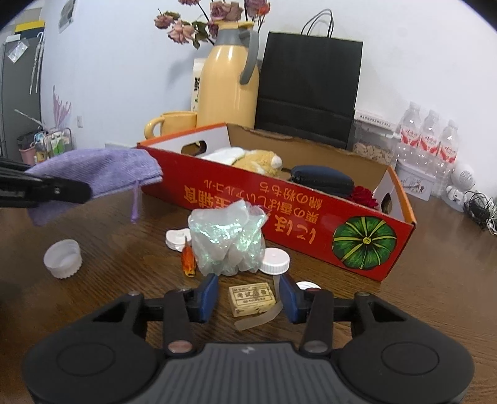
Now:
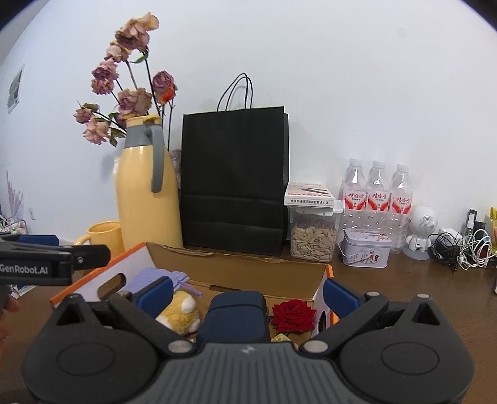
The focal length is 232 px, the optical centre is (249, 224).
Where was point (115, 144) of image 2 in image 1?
[197, 47]
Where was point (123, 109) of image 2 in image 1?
[215, 16]
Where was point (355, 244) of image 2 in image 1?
[406, 170]
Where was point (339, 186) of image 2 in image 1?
[397, 122]
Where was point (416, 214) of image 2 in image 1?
[458, 168]
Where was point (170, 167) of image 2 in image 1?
[256, 69]
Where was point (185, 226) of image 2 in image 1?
[255, 126]
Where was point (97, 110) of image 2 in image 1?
[178, 19]
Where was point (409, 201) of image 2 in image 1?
[455, 154]
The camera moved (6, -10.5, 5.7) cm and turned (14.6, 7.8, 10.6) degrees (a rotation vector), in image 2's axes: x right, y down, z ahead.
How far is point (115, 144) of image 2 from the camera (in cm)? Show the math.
Match in image 1: (197, 47)
Lens distortion: too large to triangulate
Estimated depth ~ 50.1 cm
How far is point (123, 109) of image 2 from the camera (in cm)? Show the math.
Match in image 1: (215, 16)
Lens distortion: too large to triangulate
Estimated depth ~ 41.3 cm
